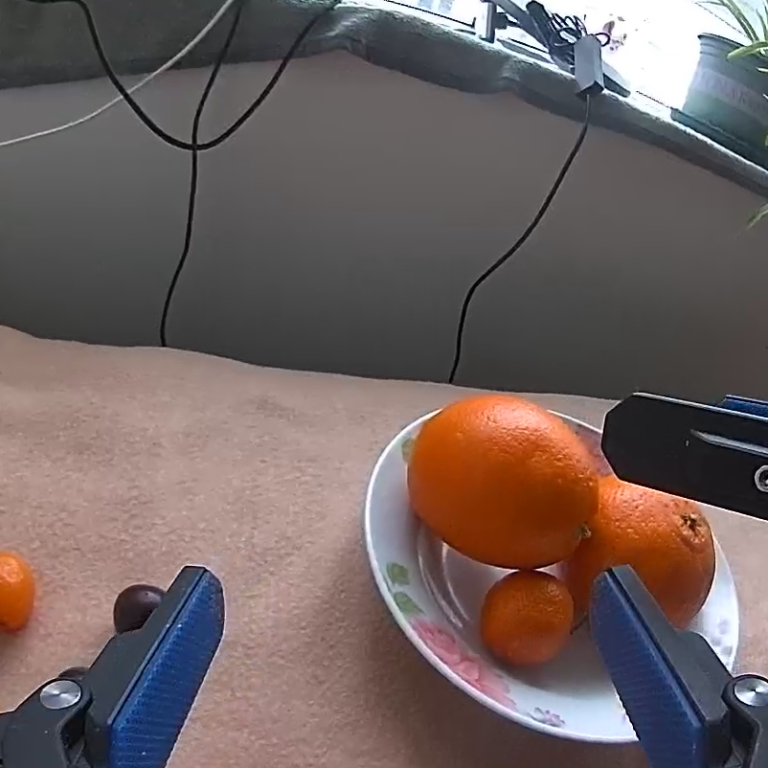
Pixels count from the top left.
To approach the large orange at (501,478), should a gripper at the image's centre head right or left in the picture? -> Right.
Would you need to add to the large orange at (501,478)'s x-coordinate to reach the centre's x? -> No.
